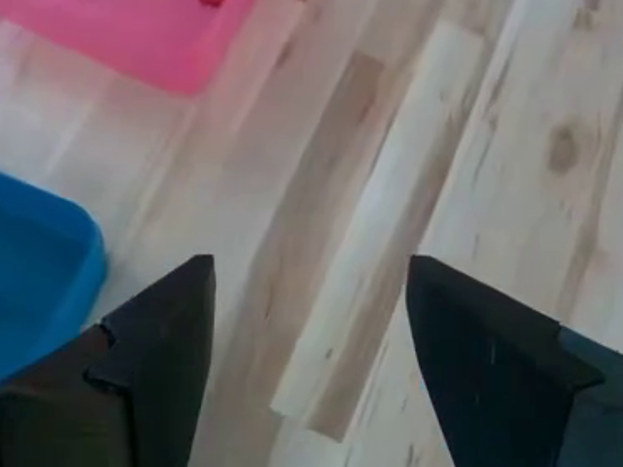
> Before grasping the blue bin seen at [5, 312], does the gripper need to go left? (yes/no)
Yes.
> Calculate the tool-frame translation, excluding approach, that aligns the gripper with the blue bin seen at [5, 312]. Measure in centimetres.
Left: 16.2 centimetres / down: 11.5 centimetres.
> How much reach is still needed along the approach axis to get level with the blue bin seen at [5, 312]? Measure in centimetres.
16.8 centimetres.
